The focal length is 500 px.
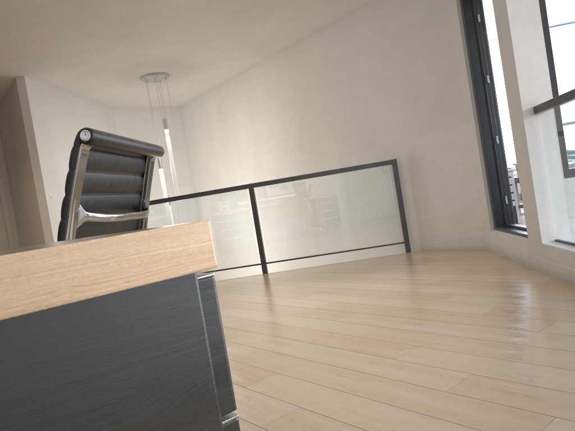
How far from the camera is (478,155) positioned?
4.47m

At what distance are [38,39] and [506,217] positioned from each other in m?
4.71

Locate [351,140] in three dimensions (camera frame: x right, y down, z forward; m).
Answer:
(0.75, -0.88, 5.81)

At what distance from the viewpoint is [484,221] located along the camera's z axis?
181 inches

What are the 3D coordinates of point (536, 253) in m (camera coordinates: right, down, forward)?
(1.72, 0.27, 3.44)

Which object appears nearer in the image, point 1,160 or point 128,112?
point 1,160

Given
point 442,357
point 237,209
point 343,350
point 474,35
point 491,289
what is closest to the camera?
point 442,357

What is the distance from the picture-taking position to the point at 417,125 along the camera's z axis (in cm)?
509

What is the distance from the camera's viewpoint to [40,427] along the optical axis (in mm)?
334

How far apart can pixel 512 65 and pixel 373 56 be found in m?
2.27

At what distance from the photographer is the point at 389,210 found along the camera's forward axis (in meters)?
5.30

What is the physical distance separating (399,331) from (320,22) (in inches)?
166

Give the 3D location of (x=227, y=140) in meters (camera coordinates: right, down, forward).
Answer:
(-0.95, -1.19, 7.85)

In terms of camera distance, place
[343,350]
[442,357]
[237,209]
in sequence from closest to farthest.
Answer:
[442,357] < [343,350] < [237,209]

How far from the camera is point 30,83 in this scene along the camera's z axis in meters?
5.96

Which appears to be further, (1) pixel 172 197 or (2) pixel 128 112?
(2) pixel 128 112

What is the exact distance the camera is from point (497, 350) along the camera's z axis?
206 centimetres

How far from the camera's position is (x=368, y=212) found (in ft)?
17.5

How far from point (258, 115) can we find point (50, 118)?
2718 millimetres

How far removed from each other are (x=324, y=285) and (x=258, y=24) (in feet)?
9.95

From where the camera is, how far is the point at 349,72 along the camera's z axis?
5685 mm

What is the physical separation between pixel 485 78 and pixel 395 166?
1.29m

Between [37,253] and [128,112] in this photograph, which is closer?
[37,253]
